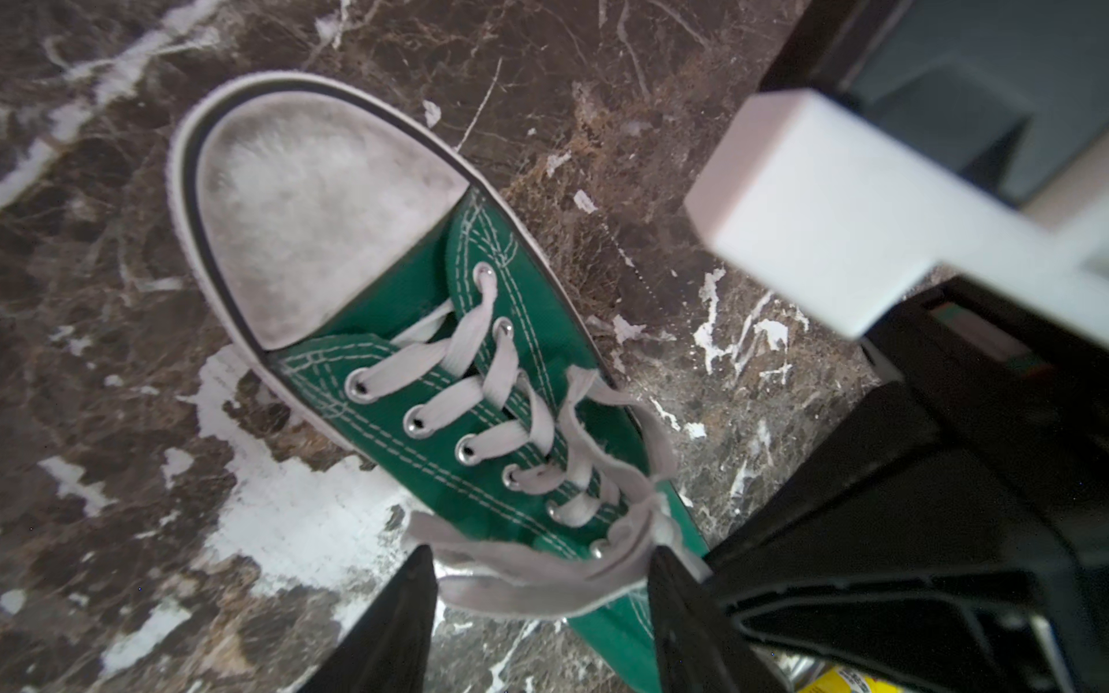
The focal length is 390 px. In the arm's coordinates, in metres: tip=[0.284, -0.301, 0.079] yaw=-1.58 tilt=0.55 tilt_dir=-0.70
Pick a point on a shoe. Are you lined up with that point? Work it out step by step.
Shoe: pixel (383, 290)
Where the gripper would land: (498, 511)
Offset right in the image ~ -0.032 m
Offset up in the image ~ 0.065 m
Image right, in the arm's axes = (cos(yaw), sin(yaw)) = (cos(-1.58), sin(-1.58)) = (-0.009, -1.000)
Image up, in the arm's axes = (-sin(yaw), cos(yaw)) = (1.000, -0.009)
Move = offset right * image right + offset up * image up = -0.032 * (-0.009, -1.000) + 0.065 * (1.000, -0.009) = (0.065, 0.031) m
Goal = tip + move = (0.284, -0.301) + (0.065, 0.031) = (0.349, -0.270) m
Length of the move = sqrt(0.065**2 + 0.031**2) = 0.072 m
Lined up (within 0.02 m)? 0.072 >= 0.02, so no
